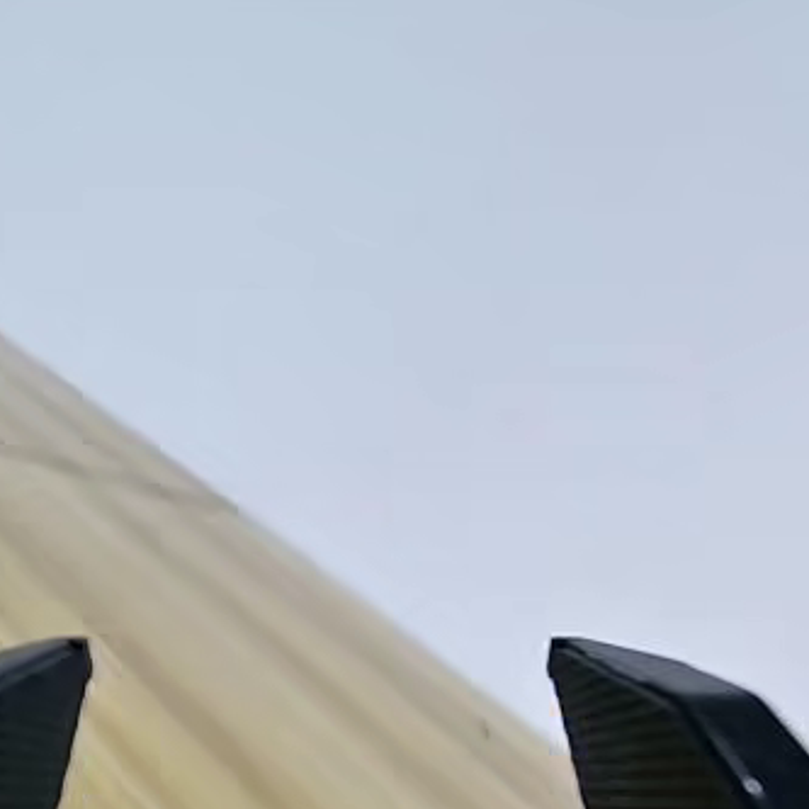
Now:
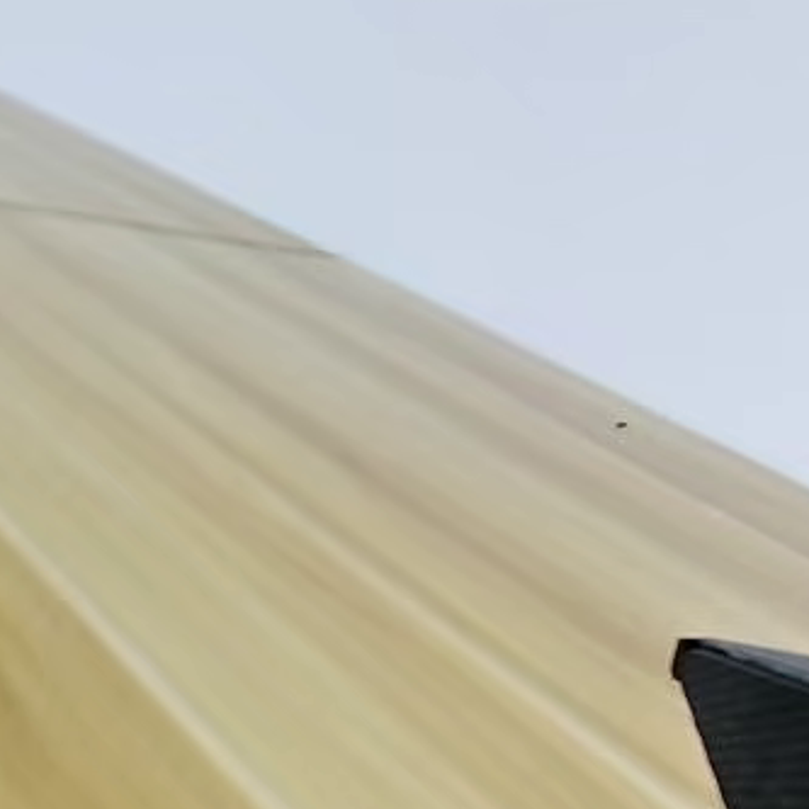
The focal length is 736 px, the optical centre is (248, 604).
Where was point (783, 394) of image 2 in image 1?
hidden
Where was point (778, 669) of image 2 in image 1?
on the gripper
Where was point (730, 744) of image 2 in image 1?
on the gripper
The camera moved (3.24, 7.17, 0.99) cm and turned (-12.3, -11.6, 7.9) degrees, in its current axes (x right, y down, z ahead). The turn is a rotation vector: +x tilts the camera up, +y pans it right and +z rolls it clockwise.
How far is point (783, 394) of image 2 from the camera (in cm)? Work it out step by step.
In image 1: hidden, so can't triangulate
Depth ≈ 51.9 cm
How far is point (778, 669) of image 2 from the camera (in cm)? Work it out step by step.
In image 1: it moves with the camera, so can't triangulate
Depth ≈ 7.7 cm
